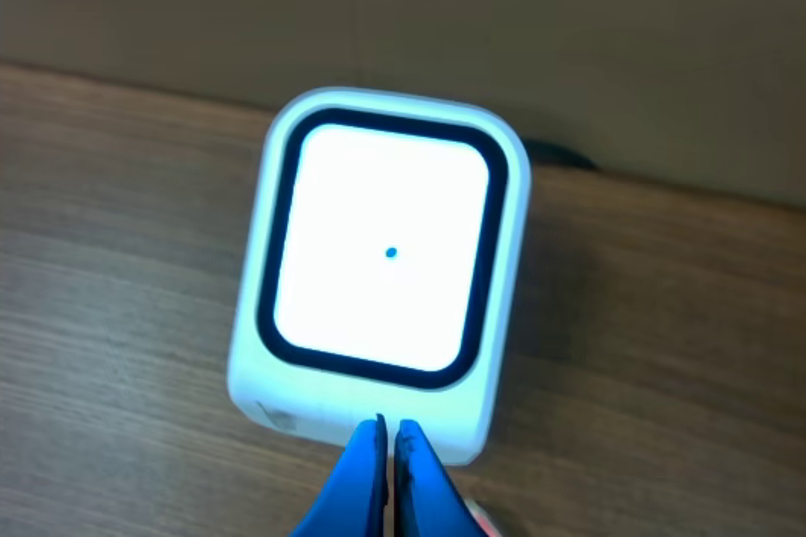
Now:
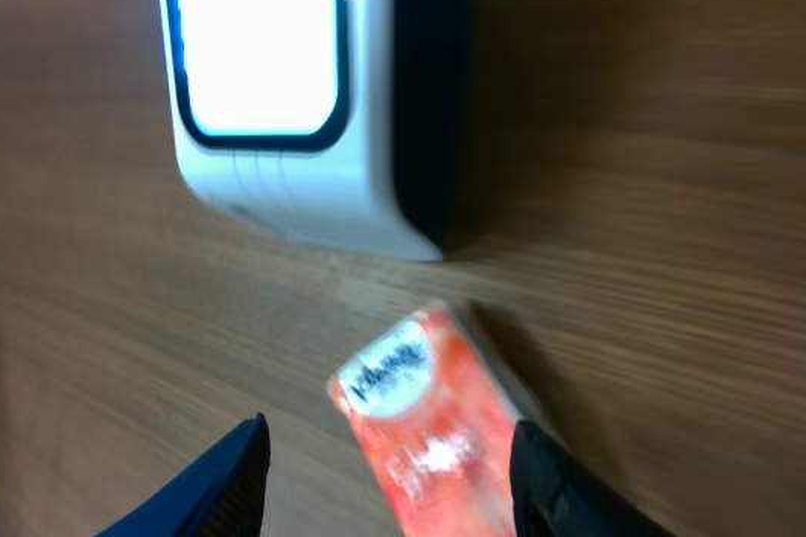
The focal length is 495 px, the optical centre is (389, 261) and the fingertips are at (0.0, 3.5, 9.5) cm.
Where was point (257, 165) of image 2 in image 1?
[353, 387]
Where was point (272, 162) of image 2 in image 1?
[374, 387]
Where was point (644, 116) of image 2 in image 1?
[597, 361]
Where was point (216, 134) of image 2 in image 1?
[302, 347]
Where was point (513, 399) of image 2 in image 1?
out of view
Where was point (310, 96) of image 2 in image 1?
[432, 342]
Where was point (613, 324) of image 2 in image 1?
[587, 519]
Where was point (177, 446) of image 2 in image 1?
out of view
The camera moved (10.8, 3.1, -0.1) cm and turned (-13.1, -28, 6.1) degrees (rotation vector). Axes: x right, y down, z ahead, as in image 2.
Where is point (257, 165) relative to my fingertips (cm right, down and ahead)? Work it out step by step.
In image 1: (353, 387)
Lens distortion: small
With the camera's turn undone = (353, 387) rotated by (13.1, 28, -6.1) degrees = (614, 265)
Disparity in x = 614 - 257 = 357 px
Pixels from centre = 614 - 389 = 225 px
Depth = (focal length · move right - pixels from centre · move ahead) / disparity = (495 · 10.8 - 225 · (-0.1)) / 357 = (5346 - (-22.5)) / 357 = 5368.5 / 357 = 15.0 cm
Right of the camera = (x - centre x) · depth / focal length = (257 - 389) · 15.0 / 495 = -4.0 cm
Down from the camera = (y - centre y) · depth / focal length = (165 - 261) · 15.0 / 495 = -2.9 cm
Offset = (right, down, depth) - fingertips = (-4.0, -2.9, 15.0) - (0.0, 3.5, 9.5) = (-4.0, -6.4, 5.5) cm
Would the fingertips close on that exact spot? no
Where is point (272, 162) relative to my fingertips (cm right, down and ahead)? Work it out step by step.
In image 1: (374, 387)
Lens distortion: small
With the camera's turn undone = (374, 387) rotated by (13.1, 28, -6.1) degrees = (639, 264)
Disparity in x = 639 - 272 = 367 px
Pixels from centre = 639 - 389 = 250 px
Depth = (focal length · move right - pixels from centre · move ahead) / disparity = (495 · 10.8 - 250 · (-0.1)) / 367 = (5346 - (-25)) / 367 = 5371 / 367 = 14.6 cm
Right of the camera = (x - centre x) · depth / focal length = (272 - 389) · 14.6 / 495 = -3.5 cm
Down from the camera = (y - centre y) · depth / focal length = (162 - 261) · 14.6 / 495 = -2.9 cm
Offset = (right, down, depth) - fingertips = (-3.5, -2.9, 14.6) - (0.0, 3.5, 9.5) = (-3.5, -6.4, 5.1) cm
Would the fingertips close on that exact spot? no
